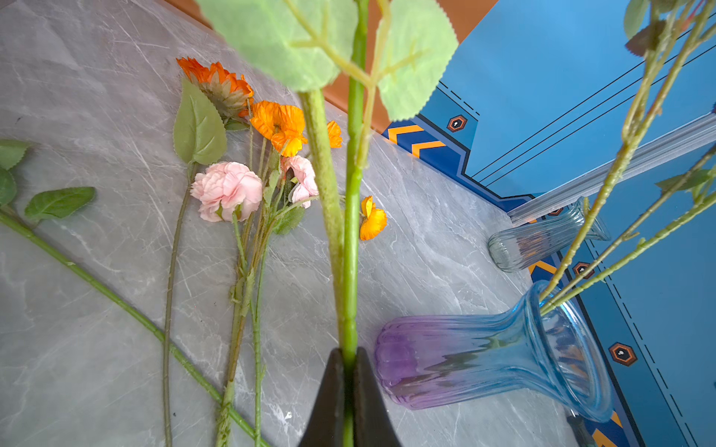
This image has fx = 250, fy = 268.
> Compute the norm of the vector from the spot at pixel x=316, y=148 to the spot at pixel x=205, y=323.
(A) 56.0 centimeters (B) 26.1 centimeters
(B) 26.1 centimeters
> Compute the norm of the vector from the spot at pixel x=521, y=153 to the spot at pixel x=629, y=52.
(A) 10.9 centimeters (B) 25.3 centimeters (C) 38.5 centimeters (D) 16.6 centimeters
(B) 25.3 centimeters
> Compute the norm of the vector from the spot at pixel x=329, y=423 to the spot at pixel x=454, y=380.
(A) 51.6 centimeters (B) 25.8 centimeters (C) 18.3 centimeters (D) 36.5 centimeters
(B) 25.8 centimeters
